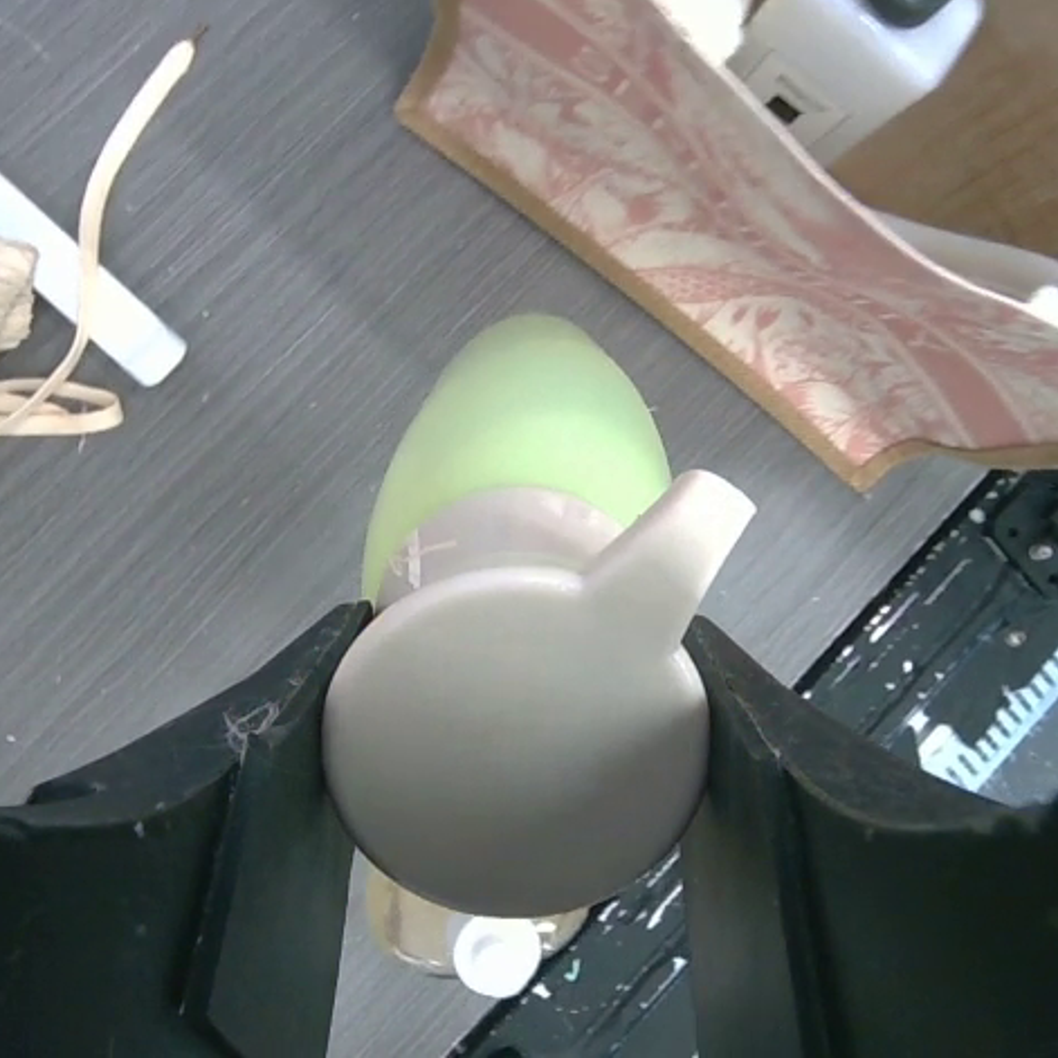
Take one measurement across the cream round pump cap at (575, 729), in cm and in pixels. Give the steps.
Actual span ~ 4.4 cm
Edge pixels: (505, 566), (638, 874)
Apparent span = sqrt((638 - 505)**2 + (874 - 566)**2) = 335 px
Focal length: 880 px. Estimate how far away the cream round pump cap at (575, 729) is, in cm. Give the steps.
Distance = focal length * actual span / apparent span = 880 * 4.4 / 335 = 11.6 cm
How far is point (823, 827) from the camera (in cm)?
7.6
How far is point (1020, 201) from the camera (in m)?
0.435
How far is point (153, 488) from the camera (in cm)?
44.7
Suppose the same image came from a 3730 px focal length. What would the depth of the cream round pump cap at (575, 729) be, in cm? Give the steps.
Distance = focal length * actual span / apparent span = 3730 * 4.4 / 335 = 49.0 cm
